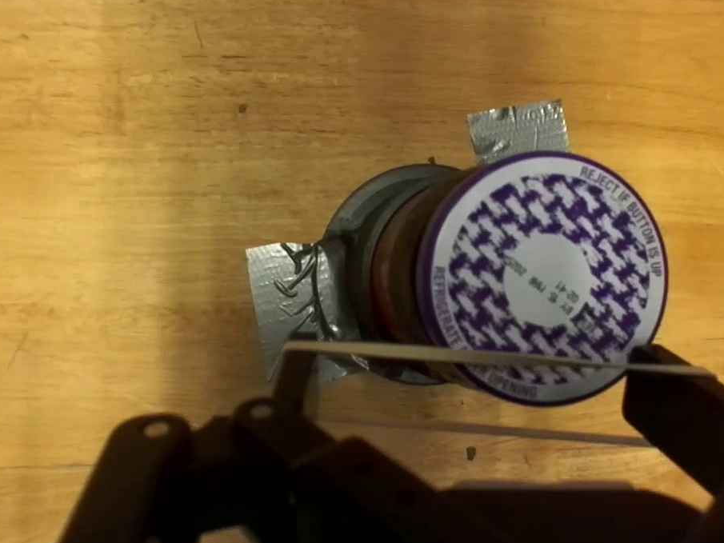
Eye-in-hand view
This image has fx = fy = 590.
Quick one: depth of the lid near (545, 276) (m)?
0.143 m.
Please report the distance between the lens and the surface at (468, 441). Answer in m.
0.281 m.
How far does the camera sit from the surface at (491, 25) (m)?
0.282 m.
Say whether the surface at (234, 330) is located less than 0.61 m from the camera that shot this. (Y/N)
Y.
Depth reading at the surface at (432, 157) (m)?
0.278 m.
What is the depth value of the surface at (322, 208) (m)?
0.272 m.
What's the range from the camera to the surface at (40, 197) (m)?
0.256 m.
